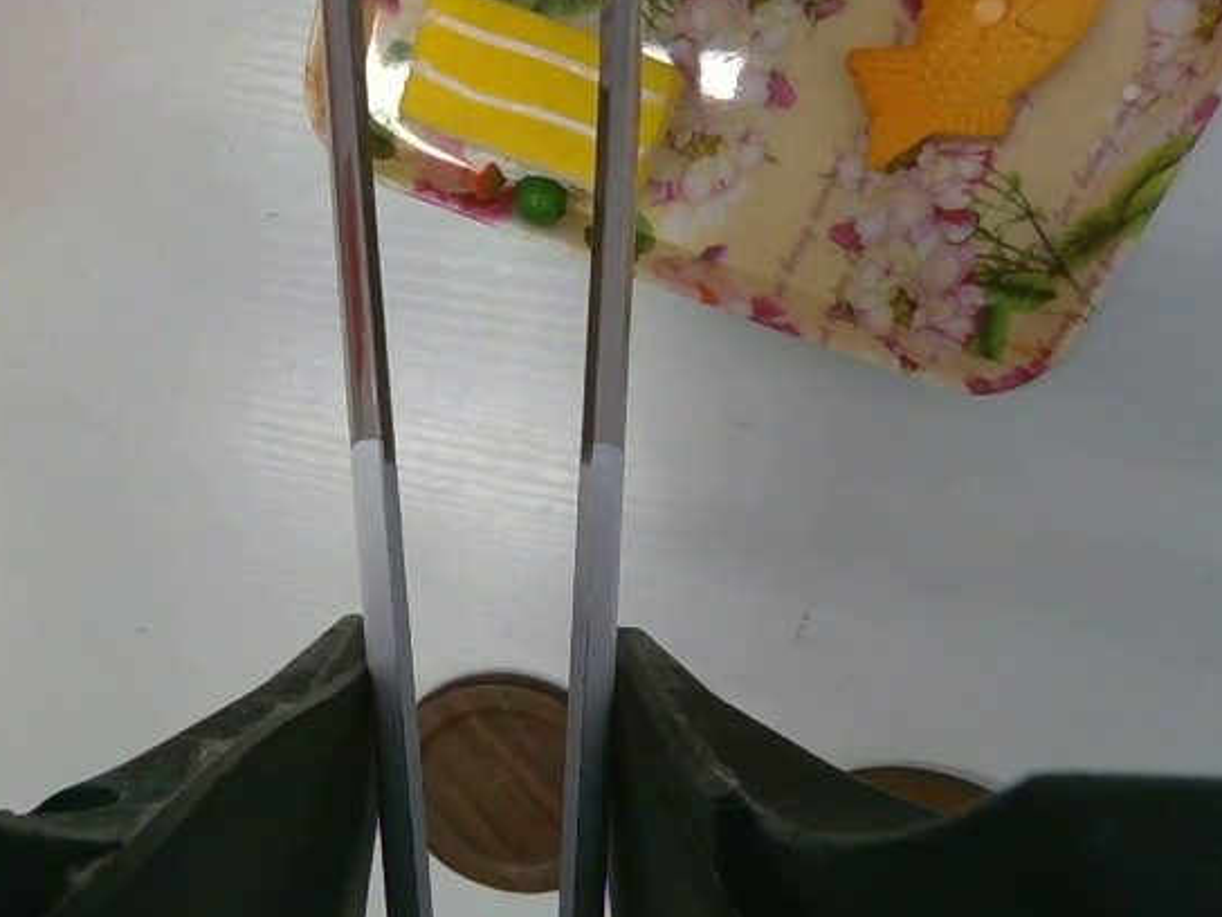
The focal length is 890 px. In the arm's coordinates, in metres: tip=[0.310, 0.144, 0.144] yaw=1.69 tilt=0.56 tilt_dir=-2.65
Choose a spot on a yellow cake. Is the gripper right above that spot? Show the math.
Yellow cake: at (504, 79)
Going straight down, the gripper lands at: (594, 441)
Error right in the image ≈ -0.022 m
Error up in the image ≈ 0.097 m
Image right, in the arm's axes = (cos(yaw), sin(yaw)) = (cos(1.69), sin(1.69)) = (-0.119, 0.993)
Image up, in the arm's axes = (-sin(yaw), cos(yaw)) = (-0.993, -0.119)
Move = error right × image right + error up × image up = -0.022 × (-0.119, 0.993) + 0.097 × (-0.993, -0.119) = (-0.094, -0.033) m
New position = tip + move = (0.310, 0.144) + (-0.094, -0.033) = (0.216, 0.111) m
Length of the move = √((-0.094)² + (-0.033)²) = 0.100 m
Lined up (within 0.02 m)? 0.100 ≥ 0.02, so no
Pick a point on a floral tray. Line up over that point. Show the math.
Floral tray: at (953, 270)
Going straight down, the gripper lands at: (594, 441)
Error right in the image ≈ 0.093 m
Error up in the image ≈ 0.053 m
Image right, in the arm's axes = (cos(yaw), sin(yaw)) = (cos(1.69), sin(1.69)) = (-0.119, 0.993)
Image up, in the arm's axes = (-sin(yaw), cos(yaw)) = (-0.993, -0.119)
Move = error right × image right + error up × image up = 0.093 × (-0.119, 0.993) + 0.053 × (-0.993, -0.119) = (-0.064, 0.086) m
New position = tip + move = (0.310, 0.144) + (-0.064, 0.086) = (0.246, 0.230) m
Length of the move = √((-0.064)² + 0.086²) = 0.107 m
Lined up before the move (within 0.02 m)? 0.107 ≥ 0.02, so no
